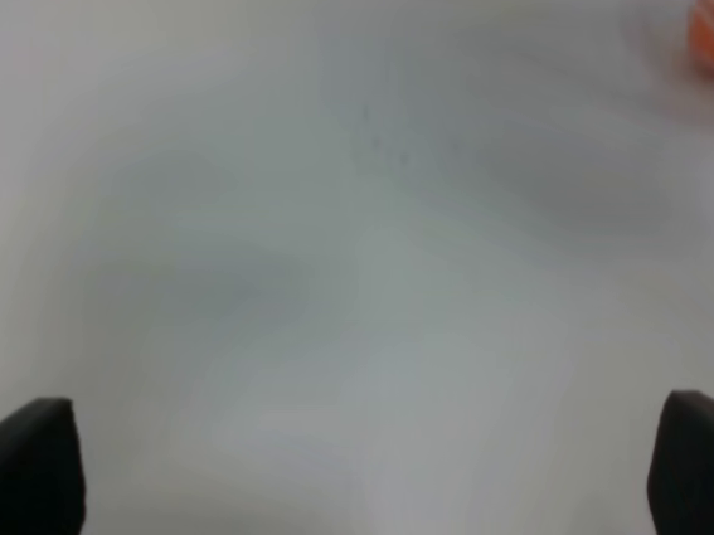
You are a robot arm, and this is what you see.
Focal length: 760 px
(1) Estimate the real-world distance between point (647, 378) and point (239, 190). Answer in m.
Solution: 0.25 m.
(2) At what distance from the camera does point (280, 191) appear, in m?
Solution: 0.46 m.
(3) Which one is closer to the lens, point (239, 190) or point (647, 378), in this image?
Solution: Point (647, 378).
